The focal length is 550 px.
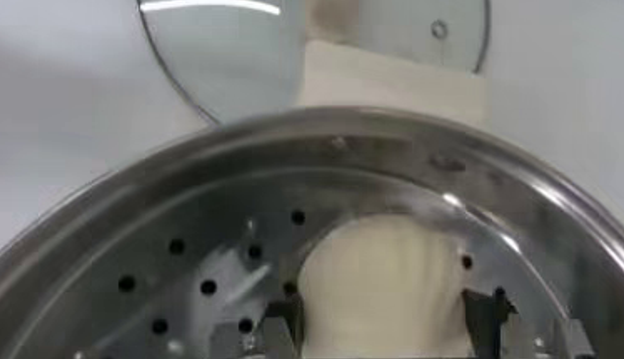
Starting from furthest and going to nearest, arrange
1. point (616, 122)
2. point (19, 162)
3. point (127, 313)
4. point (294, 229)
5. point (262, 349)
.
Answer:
1. point (616, 122)
2. point (19, 162)
3. point (294, 229)
4. point (127, 313)
5. point (262, 349)

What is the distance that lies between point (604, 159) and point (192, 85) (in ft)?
1.14

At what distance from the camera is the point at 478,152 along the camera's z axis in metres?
0.23

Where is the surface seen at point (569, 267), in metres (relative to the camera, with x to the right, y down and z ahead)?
(0.119, 0.041, 0.243)

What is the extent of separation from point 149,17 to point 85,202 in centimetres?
22.9

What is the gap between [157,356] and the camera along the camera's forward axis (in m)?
0.24

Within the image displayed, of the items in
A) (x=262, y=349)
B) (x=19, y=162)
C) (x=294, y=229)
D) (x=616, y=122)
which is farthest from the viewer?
(x=616, y=122)

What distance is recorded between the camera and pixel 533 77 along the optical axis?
45.8cm

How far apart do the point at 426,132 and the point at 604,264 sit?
101 mm

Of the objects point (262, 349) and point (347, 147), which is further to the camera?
point (347, 147)

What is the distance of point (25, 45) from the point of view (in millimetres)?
405

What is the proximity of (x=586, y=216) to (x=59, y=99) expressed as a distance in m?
0.35

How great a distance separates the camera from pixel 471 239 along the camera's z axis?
0.25 m

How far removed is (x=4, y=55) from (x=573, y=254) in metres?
0.39

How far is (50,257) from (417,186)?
0.16 m

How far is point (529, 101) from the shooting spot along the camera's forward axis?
454 millimetres

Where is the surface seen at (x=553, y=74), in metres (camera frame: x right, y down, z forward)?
(0.211, -0.092, 0.462)

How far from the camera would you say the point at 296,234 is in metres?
0.27

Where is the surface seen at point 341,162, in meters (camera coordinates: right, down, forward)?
(0.014, -0.008, 0.256)

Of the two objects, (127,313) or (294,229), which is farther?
(294,229)

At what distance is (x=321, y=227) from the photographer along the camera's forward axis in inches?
10.54

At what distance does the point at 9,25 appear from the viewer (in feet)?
1.33

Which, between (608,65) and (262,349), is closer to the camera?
(262,349)
